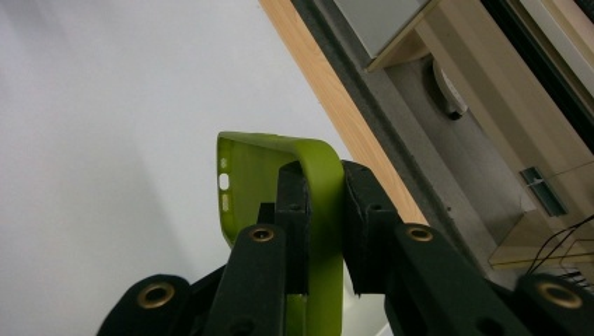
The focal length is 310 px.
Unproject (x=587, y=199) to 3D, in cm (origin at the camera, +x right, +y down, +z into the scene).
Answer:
(103.4, 11.0, 107.0)

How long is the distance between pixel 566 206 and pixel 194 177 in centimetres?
137.5

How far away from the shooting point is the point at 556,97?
0.807 metres

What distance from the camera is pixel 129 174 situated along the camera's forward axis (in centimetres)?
33.6

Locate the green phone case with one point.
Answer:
(245, 174)

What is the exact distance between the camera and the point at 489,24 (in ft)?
3.788

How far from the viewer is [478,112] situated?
1.286 metres

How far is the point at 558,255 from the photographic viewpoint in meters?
1.191

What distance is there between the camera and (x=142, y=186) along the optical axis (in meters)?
0.337

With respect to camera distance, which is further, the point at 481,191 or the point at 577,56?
the point at 481,191

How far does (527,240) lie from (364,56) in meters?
1.179

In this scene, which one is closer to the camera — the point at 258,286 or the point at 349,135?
the point at 258,286

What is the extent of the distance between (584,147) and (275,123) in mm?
1177

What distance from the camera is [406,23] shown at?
1371 mm

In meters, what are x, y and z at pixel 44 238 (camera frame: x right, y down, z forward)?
(-0.234, 0.065, 0.281)

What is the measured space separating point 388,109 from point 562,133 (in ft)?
2.310

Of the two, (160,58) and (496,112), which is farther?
(496,112)

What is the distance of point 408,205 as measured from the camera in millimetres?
534
